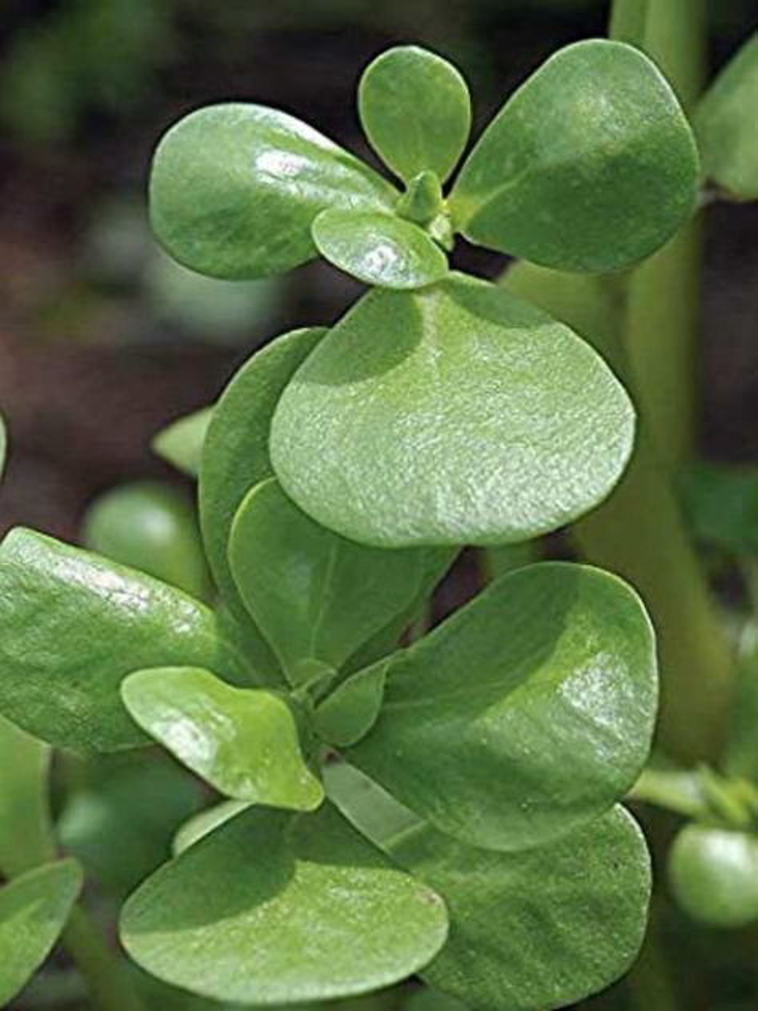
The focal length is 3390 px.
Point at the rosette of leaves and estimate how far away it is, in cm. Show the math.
Location: (424, 328)
Edges: (405, 544), (462, 79)
Apparent size = √((462 − 405)² + (544 − 79)²) = 468 px
Actual size ≈ 3.2 cm
Depth = focal length × actual size ÷ apparent size = 3390 × 3.2 ÷ 468 = 23.2 cm
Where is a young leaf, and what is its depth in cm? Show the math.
Location: (450, 421)
Edges: (274, 427), (632, 415)
Apparent size = √((632 − 274)² + (427 − 415)²) = 358 px
Actual size ≈ 2.4 cm
Depth = focal length × actual size ÷ apparent size = 3390 × 2.4 ÷ 358 = 22.7 cm
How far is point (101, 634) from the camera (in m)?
0.231
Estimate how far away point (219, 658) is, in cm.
23.8
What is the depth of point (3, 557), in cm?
22.8
